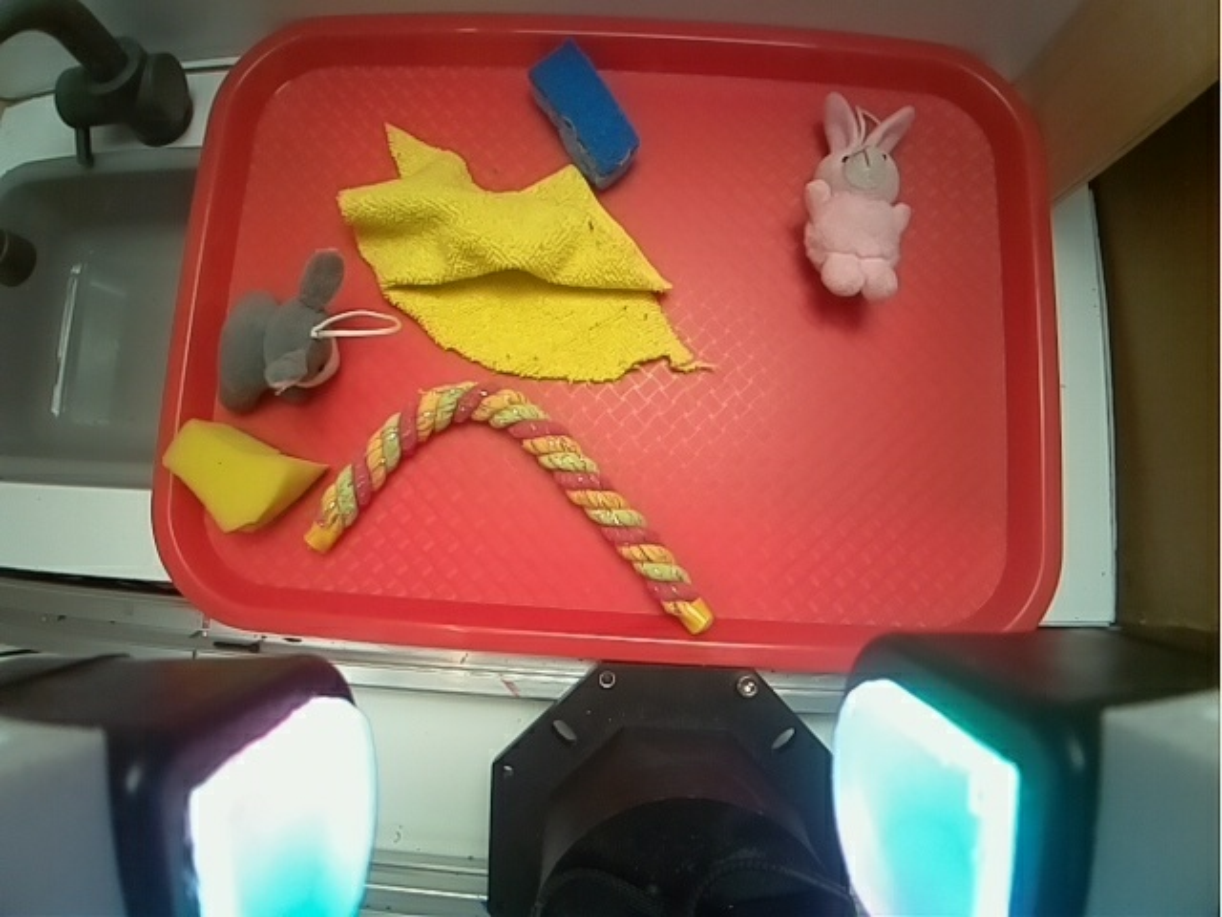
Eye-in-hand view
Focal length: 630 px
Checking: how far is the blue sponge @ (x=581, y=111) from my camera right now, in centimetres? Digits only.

30.1

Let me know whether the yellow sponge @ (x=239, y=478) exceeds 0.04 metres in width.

yes

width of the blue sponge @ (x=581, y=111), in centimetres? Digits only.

3.2

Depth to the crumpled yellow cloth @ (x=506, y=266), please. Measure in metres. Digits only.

0.288

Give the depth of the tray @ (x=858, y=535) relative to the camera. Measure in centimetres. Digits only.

29.3

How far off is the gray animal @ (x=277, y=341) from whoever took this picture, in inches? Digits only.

10.8

